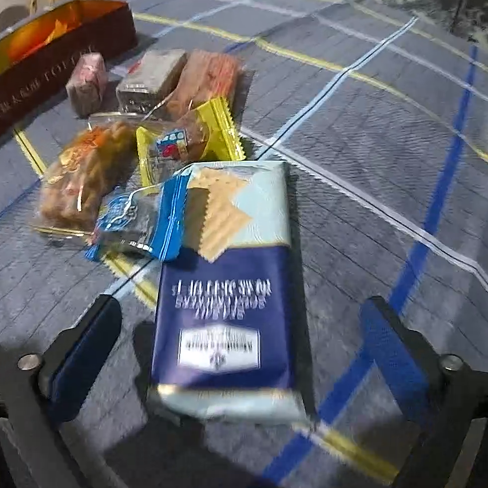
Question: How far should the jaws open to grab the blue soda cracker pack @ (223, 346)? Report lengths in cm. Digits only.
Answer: 5.2

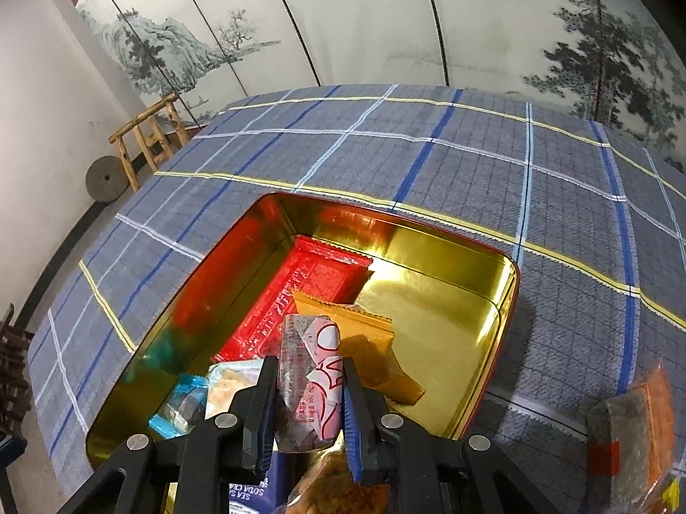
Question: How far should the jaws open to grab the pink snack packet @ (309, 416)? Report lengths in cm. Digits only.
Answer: 2.2

